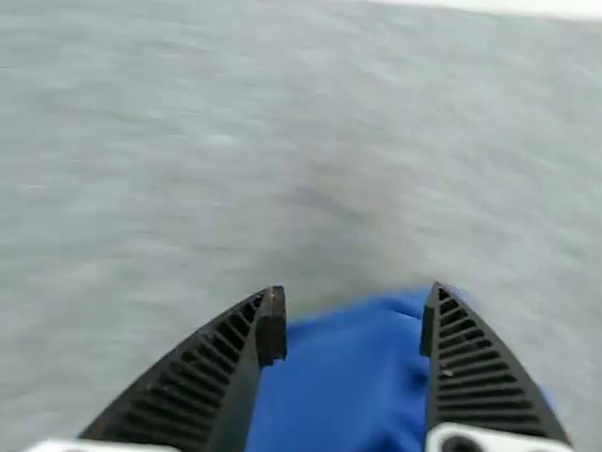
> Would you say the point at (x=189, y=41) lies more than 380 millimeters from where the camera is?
no
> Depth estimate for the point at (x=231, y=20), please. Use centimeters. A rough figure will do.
approx. 29 centimeters
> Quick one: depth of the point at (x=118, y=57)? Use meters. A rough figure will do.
approx. 0.26 meters
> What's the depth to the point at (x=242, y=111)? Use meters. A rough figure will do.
approx. 0.27 meters
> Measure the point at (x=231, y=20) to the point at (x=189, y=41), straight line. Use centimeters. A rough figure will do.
approx. 3 centimeters
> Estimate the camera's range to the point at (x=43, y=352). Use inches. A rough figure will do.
approx. 8 inches
